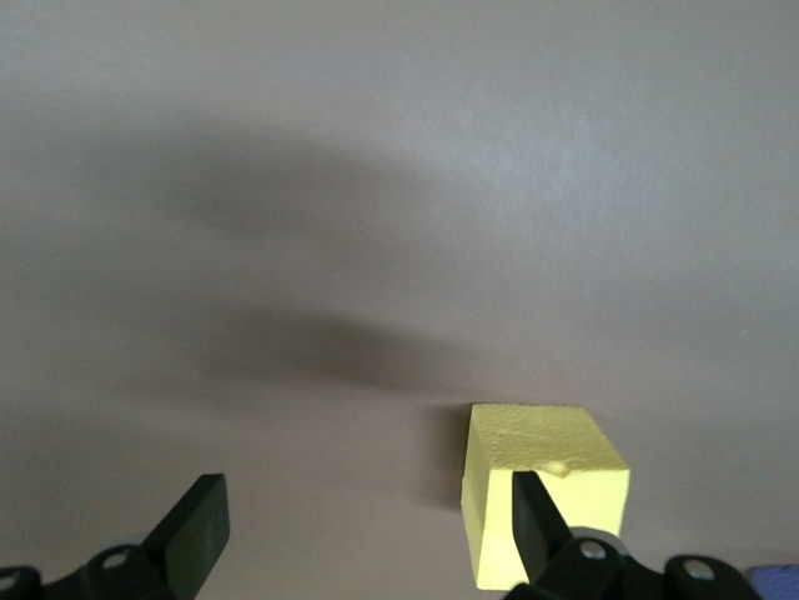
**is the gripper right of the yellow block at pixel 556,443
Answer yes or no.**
No

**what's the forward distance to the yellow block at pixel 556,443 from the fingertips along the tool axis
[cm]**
The yellow block at pixel 556,443 is 5.2 cm ahead.

